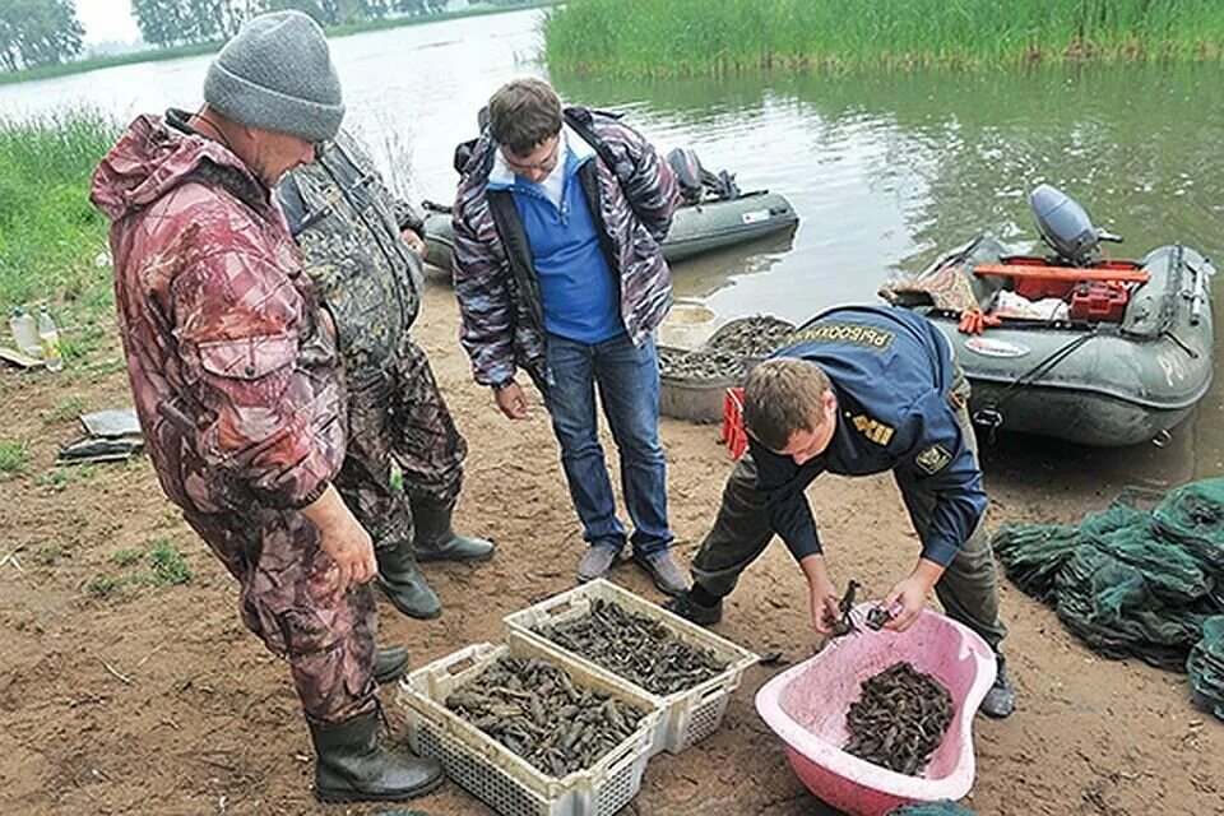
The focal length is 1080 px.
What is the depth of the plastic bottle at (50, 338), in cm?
628.1
